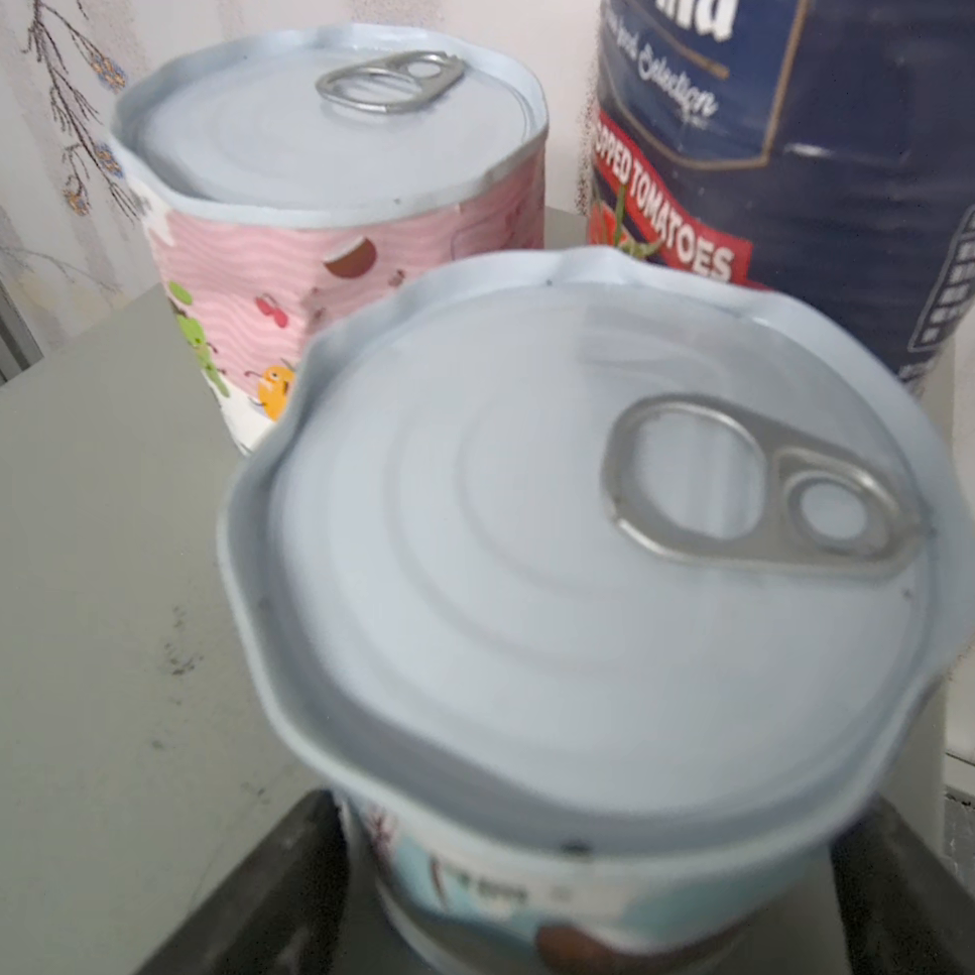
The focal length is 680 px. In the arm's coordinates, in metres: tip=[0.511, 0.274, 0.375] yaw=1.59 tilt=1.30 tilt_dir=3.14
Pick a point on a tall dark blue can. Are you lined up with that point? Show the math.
Tall dark blue can: pixel (866, 26)
Spot straight below the gripper: (579, 832)
Offset right in the picture ~ 0.025 m
Offset up in the picture ~ 0.044 m
Picture right, in the arm's axes = (cos(yaw), sin(yaw)) = (cos(1.59), sin(1.59)) = (-0.019, 1.000)
Picture up, in the arm's axes = (-sin(yaw), cos(yaw)) = (-1.000, -0.019)
Move = offset right * picture right + offset up * picture up = 0.025 * (-0.019, 1.000) + 0.044 * (-1.000, -0.019) = (-0.044, 0.024) m
New position = tip + move = (0.511, 0.274) + (-0.044, 0.024) = (0.467, 0.298) m
Length of the move = sqrt((-0.044)**2 + 0.024**2) = 0.050 m
Lined up (within 0.02 m)? 0.050 >= 0.02, so no
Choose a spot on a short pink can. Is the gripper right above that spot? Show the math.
Short pink can: pixel (329, 160)
Spot straight below the gripper: (579, 832)
Offset right in the picture ~ -0.044 m
Offset up in the picture ~ 0.078 m
Picture right, in the arm's axes = (cos(yaw), sin(yaw)) = (cos(1.59), sin(1.59)) = (-0.019, 1.000)
Picture up, in the arm's axes = (-sin(yaw), cos(yaw)) = (-1.000, -0.019)
Move = offset right * picture right + offset up * picture up = -0.044 * (-0.019, 1.000) + 0.078 * (-1.000, -0.019) = (-0.077, -0.045) m
New position = tip + move = (0.511, 0.274) + (-0.077, -0.045) = (0.434, 0.229) m
Length of the move = sqrt((-0.077)**2 + (-0.045)**2) = 0.089 m
Lined up (within 0.02 m)? 0.089 >= 0.02, so no
